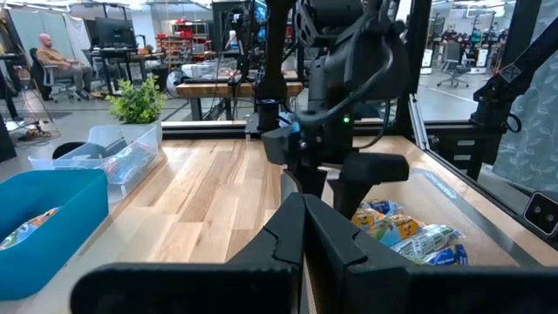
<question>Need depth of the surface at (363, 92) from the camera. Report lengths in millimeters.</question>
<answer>Estimated at 255 millimeters.</answer>
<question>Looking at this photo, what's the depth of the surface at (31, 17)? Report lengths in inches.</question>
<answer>I'd estimate 143.7 inches.</answer>
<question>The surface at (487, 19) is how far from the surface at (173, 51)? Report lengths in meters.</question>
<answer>Looks like 4.224 meters.</answer>
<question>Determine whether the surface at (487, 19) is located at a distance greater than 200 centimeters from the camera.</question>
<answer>Yes.</answer>
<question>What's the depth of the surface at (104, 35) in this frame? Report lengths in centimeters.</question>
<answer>Roughly 377.2 centimeters from the viewpoint.</answer>
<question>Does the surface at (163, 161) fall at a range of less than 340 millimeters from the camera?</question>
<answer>No.</answer>
